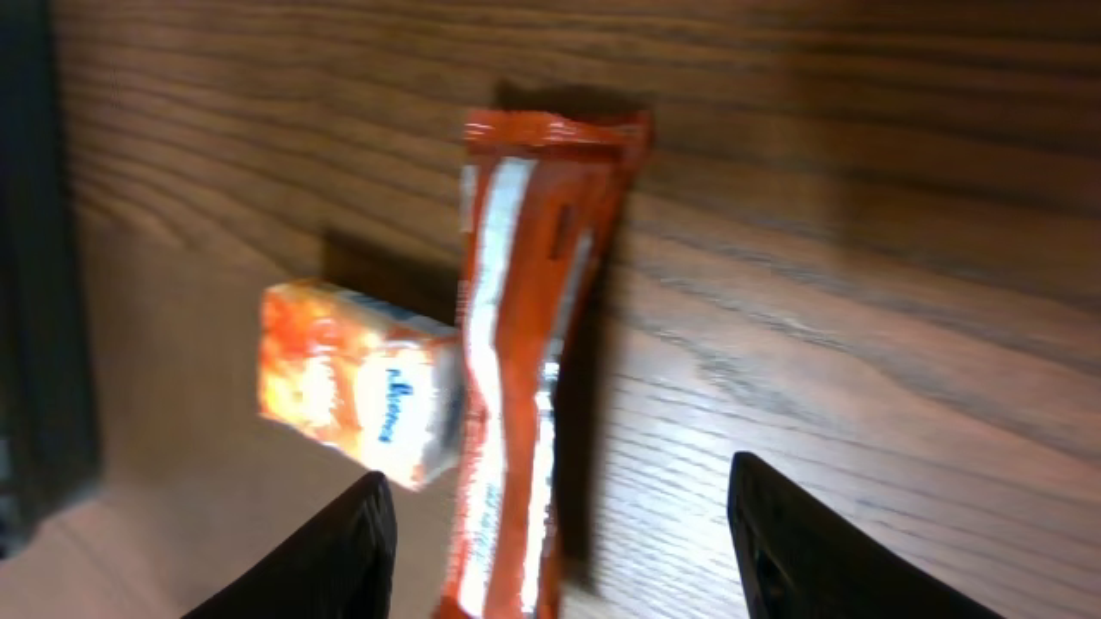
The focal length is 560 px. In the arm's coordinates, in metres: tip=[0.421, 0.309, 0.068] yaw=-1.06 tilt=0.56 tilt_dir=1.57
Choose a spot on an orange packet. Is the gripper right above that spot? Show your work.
Orange packet: pixel (547, 172)
Spot straight below the gripper: (671, 393)
Offset right in the image ~ -0.028 m
Offset up in the image ~ 0.060 m
Image right, in the arm's axes = (cos(yaw), sin(yaw)) = (cos(-1.06), sin(-1.06)) = (0.489, -0.872)
Image up, in the arm's axes = (-sin(yaw), cos(yaw)) = (0.872, 0.489)
Move = offset right * image right + offset up * image up = -0.028 * (0.489, -0.872) + 0.060 * (0.872, 0.489) = (0.039, 0.054) m
New position = tip + move = (0.421, 0.309) + (0.039, 0.054) = (0.460, 0.363) m
Distance to move = sqrt(0.039**2 + 0.054**2) = 0.067 m
Lined up (within 0.02 m)? 0.067 >= 0.02, so no
